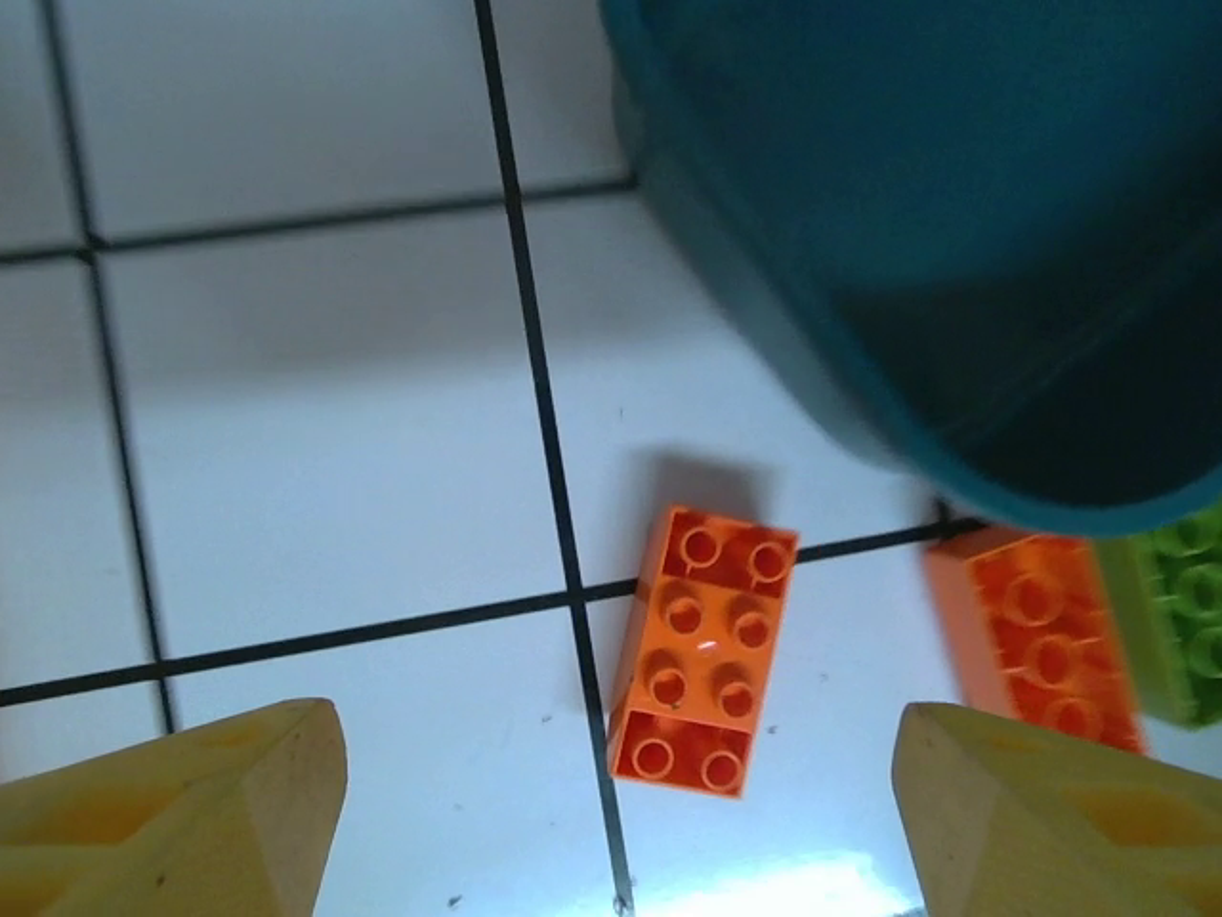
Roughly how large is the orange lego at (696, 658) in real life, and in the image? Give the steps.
True size ≈ 6.3 cm
Opposite edges: (669, 786), (727, 517)
Size in the image = √((727 - 669)² + (786 - 517)²) = 275 px
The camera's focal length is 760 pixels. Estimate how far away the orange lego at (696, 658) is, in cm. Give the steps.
Depth = focal length × true size / size in the image = 760 × 6.3 / 275 = 17.4 cm
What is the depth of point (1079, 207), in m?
0.202
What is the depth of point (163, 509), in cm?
17.7
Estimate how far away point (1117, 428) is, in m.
0.164
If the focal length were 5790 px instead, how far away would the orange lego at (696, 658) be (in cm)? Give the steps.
Depth = focal length × true size / size in the image = 5790 × 6.3 / 275 = 132.6 cm
